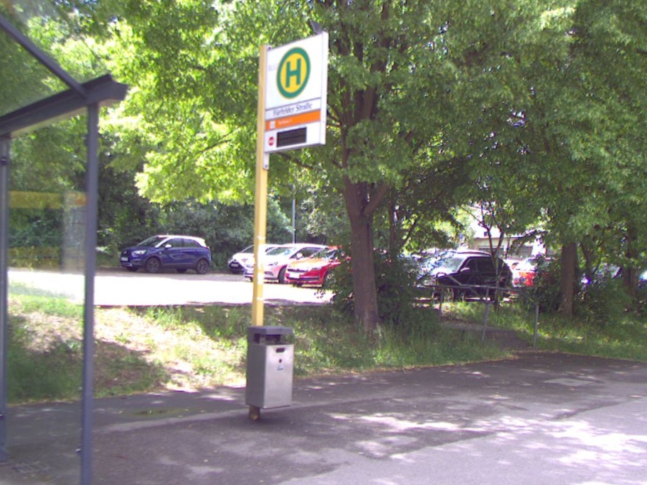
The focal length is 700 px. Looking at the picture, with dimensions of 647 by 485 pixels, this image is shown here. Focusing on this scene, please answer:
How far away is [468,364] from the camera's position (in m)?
11.7

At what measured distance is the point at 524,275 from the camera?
66.5 ft

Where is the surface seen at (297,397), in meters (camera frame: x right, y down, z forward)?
(-0.29, 1.66, 7.72)

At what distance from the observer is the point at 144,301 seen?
45.5 ft

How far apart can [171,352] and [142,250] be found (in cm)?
1931

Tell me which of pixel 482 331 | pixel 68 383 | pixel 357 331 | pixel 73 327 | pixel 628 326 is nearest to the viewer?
pixel 68 383

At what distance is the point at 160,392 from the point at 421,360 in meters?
5.09

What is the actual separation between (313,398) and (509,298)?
46.4 ft

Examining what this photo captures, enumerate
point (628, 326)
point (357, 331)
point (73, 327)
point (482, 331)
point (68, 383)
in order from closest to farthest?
1. point (68, 383)
2. point (73, 327)
3. point (357, 331)
4. point (482, 331)
5. point (628, 326)

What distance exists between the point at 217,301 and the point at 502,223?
621 centimetres

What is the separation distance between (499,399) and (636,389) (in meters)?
2.54

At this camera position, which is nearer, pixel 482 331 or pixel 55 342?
pixel 55 342

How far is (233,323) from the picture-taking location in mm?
11819

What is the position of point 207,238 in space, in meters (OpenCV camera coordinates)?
(-5.66, -0.20, 33.95)

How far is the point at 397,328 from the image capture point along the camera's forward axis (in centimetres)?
1378

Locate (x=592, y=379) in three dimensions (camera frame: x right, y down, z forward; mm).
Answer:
(3857, 1922, 10498)

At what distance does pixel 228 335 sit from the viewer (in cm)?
1130

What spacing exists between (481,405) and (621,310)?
16.9m

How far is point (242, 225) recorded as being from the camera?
35196 millimetres

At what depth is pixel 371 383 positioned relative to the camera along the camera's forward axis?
9.08 m

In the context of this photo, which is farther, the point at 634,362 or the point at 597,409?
the point at 634,362

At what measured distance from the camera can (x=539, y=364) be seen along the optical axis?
39.8 ft

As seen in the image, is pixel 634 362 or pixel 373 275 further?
pixel 373 275
